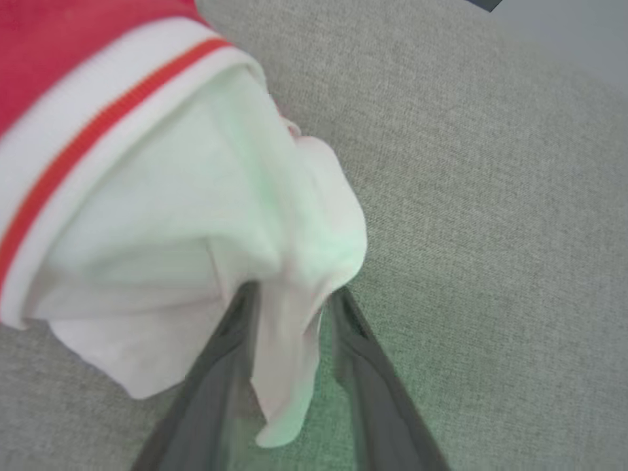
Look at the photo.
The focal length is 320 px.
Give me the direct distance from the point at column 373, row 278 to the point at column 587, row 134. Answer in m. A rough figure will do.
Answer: about 0.17m
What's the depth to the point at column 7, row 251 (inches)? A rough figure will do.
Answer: about 2in
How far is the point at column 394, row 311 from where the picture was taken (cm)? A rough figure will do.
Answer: about 13cm
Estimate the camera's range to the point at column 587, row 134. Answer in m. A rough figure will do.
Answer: about 0.20m
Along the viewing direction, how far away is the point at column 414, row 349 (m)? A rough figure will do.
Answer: about 0.13m
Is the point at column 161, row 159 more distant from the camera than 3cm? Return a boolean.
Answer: true
